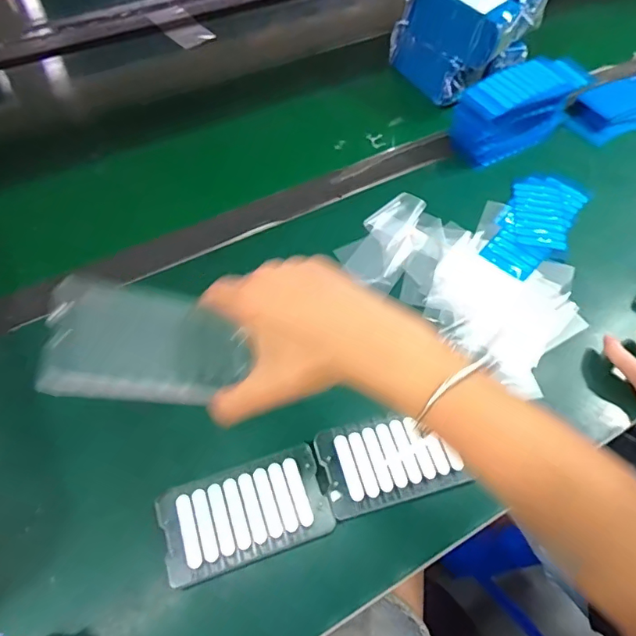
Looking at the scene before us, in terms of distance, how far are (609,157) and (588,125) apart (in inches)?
2.05

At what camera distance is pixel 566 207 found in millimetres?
545

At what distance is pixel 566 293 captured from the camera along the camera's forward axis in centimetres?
48.8

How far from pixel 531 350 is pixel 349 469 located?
0.207 metres

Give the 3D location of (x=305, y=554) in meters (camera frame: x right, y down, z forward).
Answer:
(-0.009, 0.173, 0.355)

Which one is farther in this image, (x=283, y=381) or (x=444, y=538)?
(x=444, y=538)

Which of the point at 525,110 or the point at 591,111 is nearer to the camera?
the point at 525,110

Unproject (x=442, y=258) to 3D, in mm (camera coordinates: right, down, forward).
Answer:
(130, -62, 506)

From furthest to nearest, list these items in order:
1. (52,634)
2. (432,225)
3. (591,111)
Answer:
(591,111)
(432,225)
(52,634)

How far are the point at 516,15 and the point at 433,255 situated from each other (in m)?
0.314

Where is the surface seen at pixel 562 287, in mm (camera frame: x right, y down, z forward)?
(248, -31, 492)

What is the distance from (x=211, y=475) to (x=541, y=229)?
1.373 ft

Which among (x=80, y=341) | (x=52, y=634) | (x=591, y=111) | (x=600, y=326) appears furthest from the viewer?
(x=591, y=111)

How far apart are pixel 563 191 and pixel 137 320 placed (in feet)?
1.625

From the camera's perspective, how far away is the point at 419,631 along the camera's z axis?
511 mm

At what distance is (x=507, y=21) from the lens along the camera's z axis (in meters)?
0.564

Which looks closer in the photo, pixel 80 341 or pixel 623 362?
pixel 80 341

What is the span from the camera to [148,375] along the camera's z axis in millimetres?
294

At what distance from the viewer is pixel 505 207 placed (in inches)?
21.48

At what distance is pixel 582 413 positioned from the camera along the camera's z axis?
0.420 m

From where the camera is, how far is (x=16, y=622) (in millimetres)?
325

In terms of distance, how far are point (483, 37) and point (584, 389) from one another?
41.6 cm

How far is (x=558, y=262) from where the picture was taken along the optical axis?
19.99 inches
